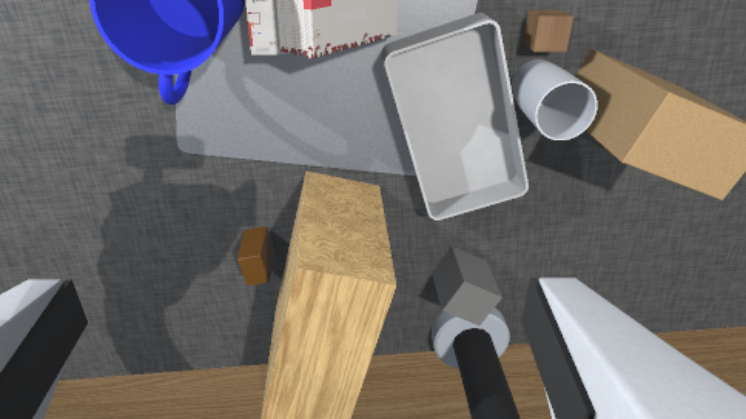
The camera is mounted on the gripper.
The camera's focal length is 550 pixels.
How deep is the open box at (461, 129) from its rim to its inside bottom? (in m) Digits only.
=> 0.032
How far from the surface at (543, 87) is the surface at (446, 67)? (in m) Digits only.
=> 0.093
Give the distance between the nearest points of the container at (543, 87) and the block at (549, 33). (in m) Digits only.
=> 0.012
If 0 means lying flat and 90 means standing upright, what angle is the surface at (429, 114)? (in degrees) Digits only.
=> 0
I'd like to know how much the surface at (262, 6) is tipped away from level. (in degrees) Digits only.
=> 0
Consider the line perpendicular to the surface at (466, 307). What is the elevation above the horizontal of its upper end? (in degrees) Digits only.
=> 90
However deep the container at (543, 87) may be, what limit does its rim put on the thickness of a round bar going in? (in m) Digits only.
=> 0.047
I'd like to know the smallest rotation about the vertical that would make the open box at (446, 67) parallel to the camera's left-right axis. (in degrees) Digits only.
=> 73
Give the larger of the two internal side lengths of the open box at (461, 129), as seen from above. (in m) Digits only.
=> 0.168
